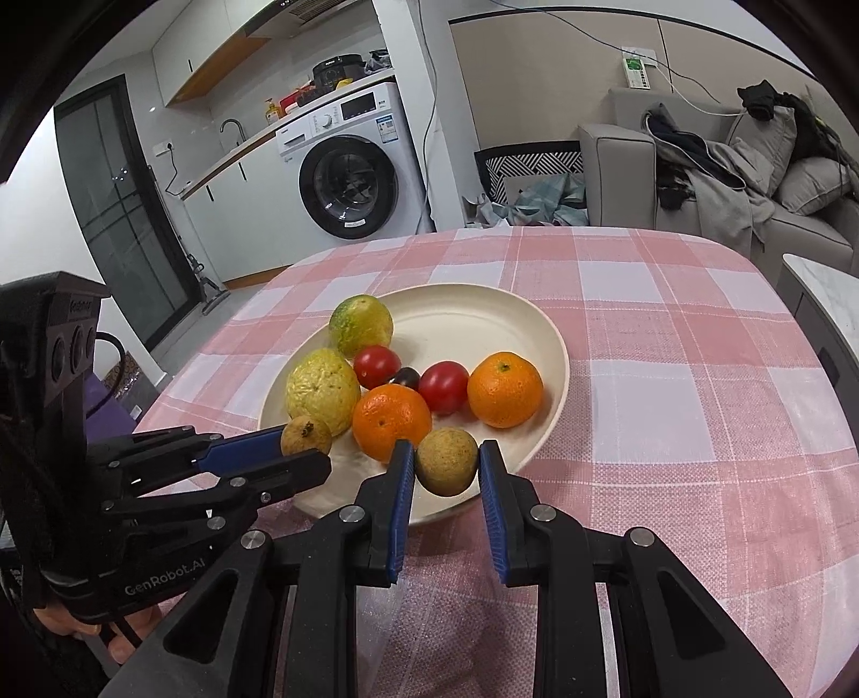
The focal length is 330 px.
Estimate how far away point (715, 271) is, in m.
0.249
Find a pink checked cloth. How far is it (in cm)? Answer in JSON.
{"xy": [702, 427], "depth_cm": 14.6}
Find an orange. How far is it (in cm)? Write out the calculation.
Pixel: (505, 389)
Edges: (478, 418), (531, 364)
Span in pixels = √((531 - 478)² + (418 - 364)²) = 76 px
Physical span ≈ 3.9 cm
Depth = focal length · physical span / span in pixels = 330 · 3.9 / 76 = 16.9 cm
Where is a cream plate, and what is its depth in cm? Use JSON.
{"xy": [463, 323], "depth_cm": 25.2}
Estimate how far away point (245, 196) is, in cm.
142.1
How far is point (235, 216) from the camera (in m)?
1.546
